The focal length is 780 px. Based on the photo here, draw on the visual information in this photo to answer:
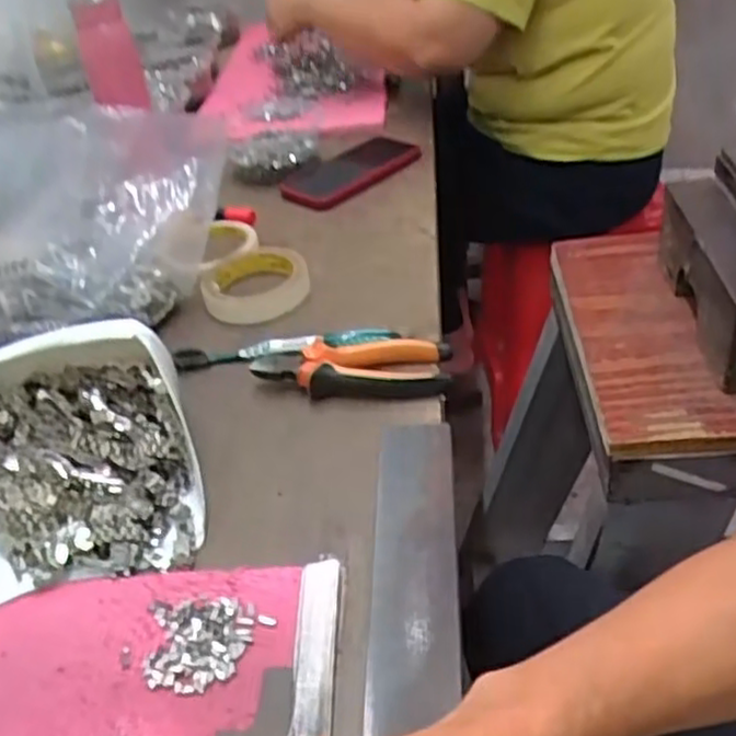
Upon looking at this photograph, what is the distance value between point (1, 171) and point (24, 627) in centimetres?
42.7

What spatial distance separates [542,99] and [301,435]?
31.84 inches

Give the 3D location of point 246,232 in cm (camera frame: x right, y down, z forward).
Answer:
(-12.9, -14.4, 83.2)

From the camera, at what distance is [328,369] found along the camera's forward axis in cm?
59.0

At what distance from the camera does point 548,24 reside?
1.10 meters

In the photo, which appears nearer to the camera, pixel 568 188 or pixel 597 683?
pixel 597 683

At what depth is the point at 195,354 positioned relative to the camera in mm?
651

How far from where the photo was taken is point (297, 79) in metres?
1.15

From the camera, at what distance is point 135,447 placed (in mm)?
522

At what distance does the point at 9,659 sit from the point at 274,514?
17.3cm

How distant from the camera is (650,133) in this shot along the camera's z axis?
3.932 ft

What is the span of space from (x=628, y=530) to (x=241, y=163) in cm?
59.5

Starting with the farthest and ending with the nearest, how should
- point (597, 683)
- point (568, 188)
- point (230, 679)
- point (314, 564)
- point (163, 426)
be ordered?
point (568, 188) > point (163, 426) > point (314, 564) > point (230, 679) > point (597, 683)

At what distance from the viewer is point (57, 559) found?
47.6cm

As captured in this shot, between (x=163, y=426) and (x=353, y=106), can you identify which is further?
(x=353, y=106)

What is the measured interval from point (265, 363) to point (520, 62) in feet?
2.52

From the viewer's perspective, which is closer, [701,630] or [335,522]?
[701,630]

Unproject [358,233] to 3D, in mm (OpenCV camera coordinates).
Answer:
(-9, -135, 789)

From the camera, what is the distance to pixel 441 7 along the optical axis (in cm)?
102.6

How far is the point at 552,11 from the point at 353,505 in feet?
2.88

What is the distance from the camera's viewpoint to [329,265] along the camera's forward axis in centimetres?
74.9

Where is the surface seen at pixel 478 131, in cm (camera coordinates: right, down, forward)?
(18.7, -40.0, 132.8)

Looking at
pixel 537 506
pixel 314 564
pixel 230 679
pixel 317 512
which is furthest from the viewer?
pixel 537 506
